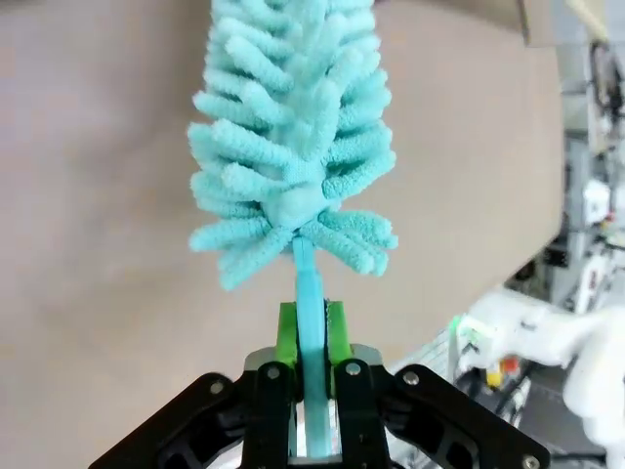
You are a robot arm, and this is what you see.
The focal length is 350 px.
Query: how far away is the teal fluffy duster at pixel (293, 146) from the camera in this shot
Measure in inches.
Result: About 5.3 inches
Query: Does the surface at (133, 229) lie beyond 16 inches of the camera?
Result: Nope
